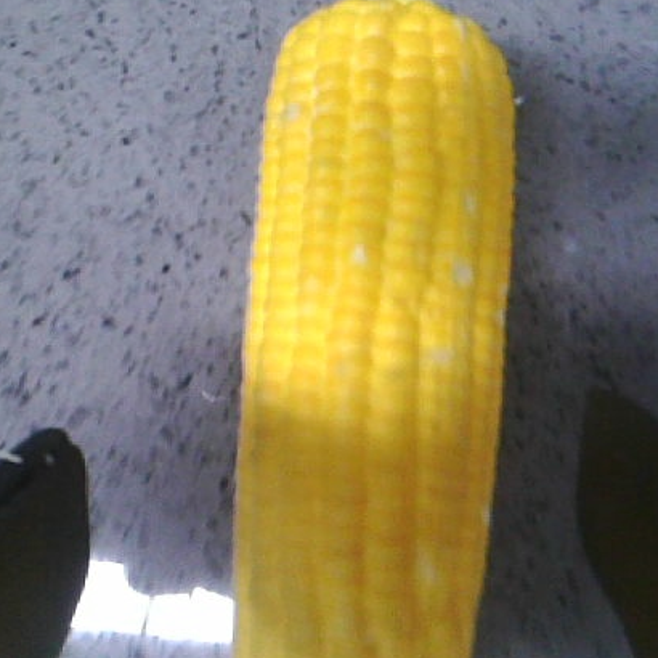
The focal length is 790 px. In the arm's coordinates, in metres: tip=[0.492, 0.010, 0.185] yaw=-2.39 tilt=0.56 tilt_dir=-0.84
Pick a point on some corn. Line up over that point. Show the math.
Corn: pixel (381, 265)
Spot straight below the gripper: (342, 475)
Gap right in the picture ~ 0.007 m
Gap up in the picture ~ 0.034 m
Picture right, in the arm's axes = (cos(yaw), sin(yaw)) = (cos(-2.39), sin(-2.39)) = (-0.731, -0.683)
Picture up, in the arm's axes = (-sin(yaw), cos(yaw)) = (0.683, -0.731)
Move = gap right * picture right + gap up * picture up = 0.007 * (-0.731, -0.683) + 0.034 * (0.683, -0.731) = (0.018, -0.030) m
Goal = tip + move = (0.492, 0.010) + (0.018, -0.030) = (0.510, -0.020) m
Length of the move = sqrt(0.018**2 + (-0.030)**2) = 0.035 m
Lined up to begin with (within 0.02 m)? 0.035 >= 0.02, so no
